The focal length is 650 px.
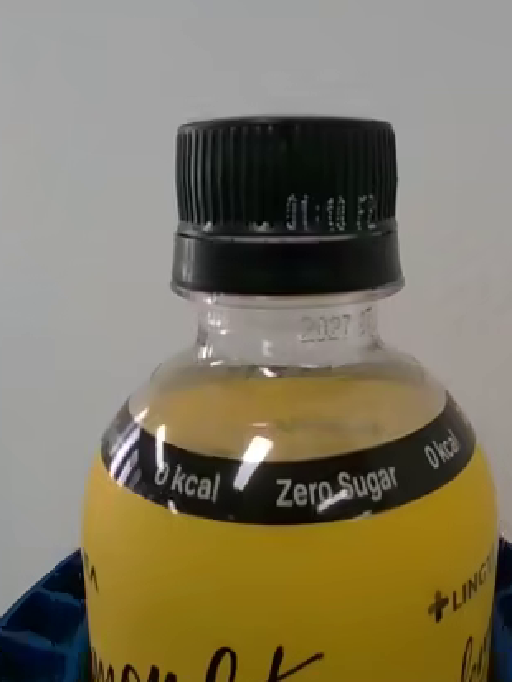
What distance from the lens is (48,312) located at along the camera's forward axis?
290 mm

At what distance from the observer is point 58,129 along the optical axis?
26.3cm

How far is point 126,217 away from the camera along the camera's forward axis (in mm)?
264

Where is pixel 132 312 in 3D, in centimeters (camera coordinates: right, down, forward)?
(-5.1, -1.2, 27.5)

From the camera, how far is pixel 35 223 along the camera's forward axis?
279mm

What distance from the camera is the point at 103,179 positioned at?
0.863ft

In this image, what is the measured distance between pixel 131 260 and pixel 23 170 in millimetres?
59

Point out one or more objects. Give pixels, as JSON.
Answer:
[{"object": "yellow bottle", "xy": [294, 600]}]

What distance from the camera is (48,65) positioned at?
0.258 m

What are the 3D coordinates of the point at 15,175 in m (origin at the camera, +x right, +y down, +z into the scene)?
(-0.100, -0.069, 0.276)

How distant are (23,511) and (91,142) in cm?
18.6

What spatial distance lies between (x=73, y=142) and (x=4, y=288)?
2.99 inches

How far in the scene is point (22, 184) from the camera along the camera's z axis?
27.5cm

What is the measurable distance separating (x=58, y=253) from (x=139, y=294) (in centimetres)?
4.1

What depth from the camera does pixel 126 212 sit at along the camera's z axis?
263 mm
